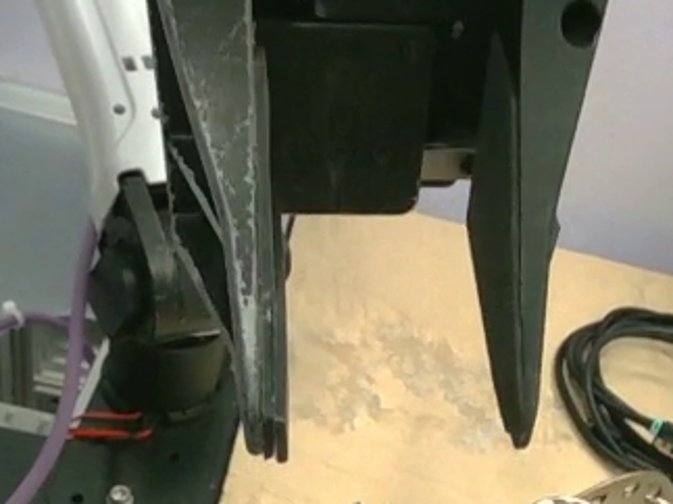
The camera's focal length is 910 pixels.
Q: How far does the camera sit from point column 592, row 103 (metres)? Digits only.
A: 0.703
Q: Which one is more in the foreground, point column 244, row 28 or point column 151, row 228?
A: point column 244, row 28
Q: Of point column 46, row 496 and point column 334, row 98, which has the smaller depth?
A: point column 334, row 98
Q: How far do you reckon point column 46, row 496 is from point column 111, row 246 (metres)? Digits only.
A: 0.132
